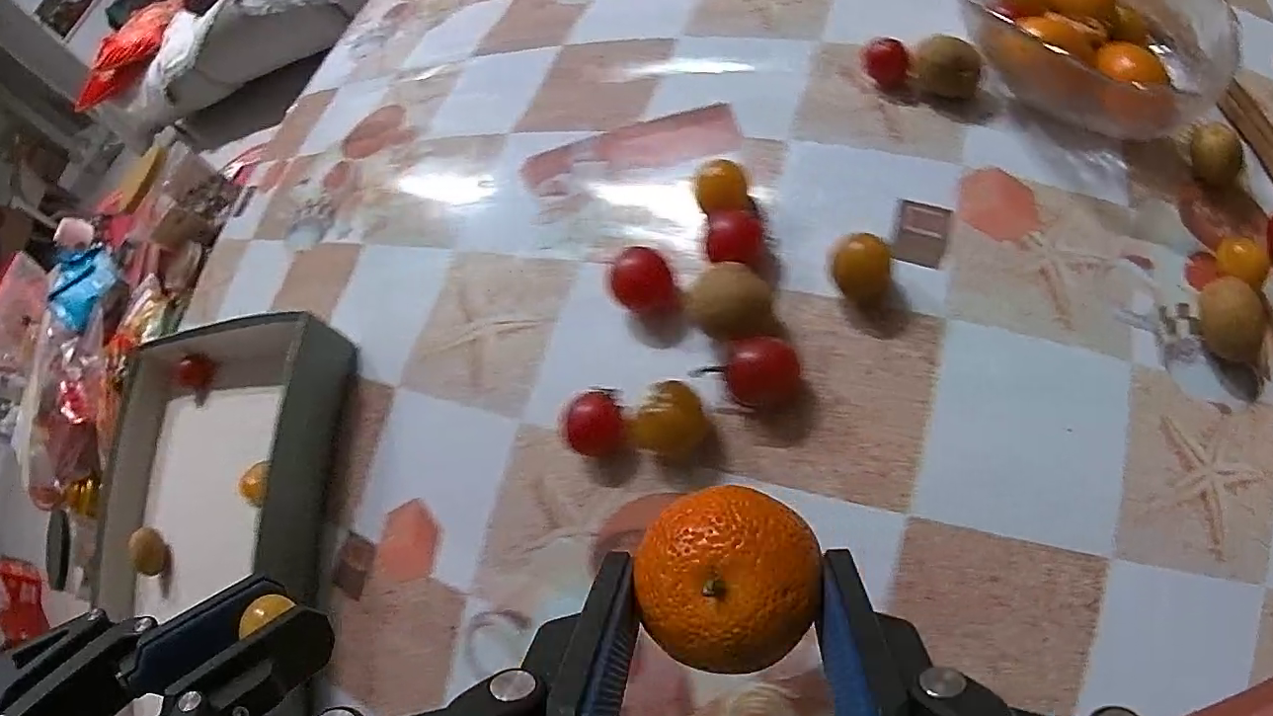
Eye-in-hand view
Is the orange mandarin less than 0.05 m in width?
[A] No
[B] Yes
[B]
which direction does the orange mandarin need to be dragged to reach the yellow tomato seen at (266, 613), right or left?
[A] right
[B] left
[B]
